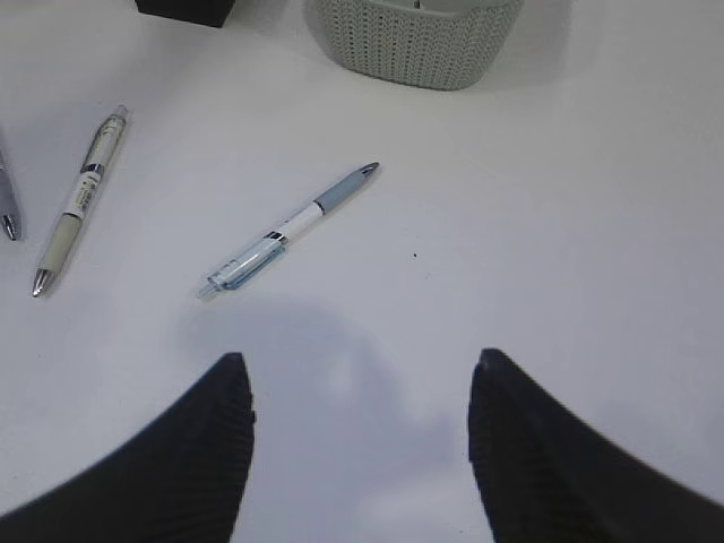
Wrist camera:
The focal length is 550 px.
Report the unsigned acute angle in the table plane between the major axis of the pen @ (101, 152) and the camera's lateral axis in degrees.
84
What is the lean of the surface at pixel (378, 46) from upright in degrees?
11
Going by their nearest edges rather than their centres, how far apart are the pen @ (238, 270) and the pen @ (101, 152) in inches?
3.3
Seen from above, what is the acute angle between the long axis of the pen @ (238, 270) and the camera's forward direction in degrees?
44
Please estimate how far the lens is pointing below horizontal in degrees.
63
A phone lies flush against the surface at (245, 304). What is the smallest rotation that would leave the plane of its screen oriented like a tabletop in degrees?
0
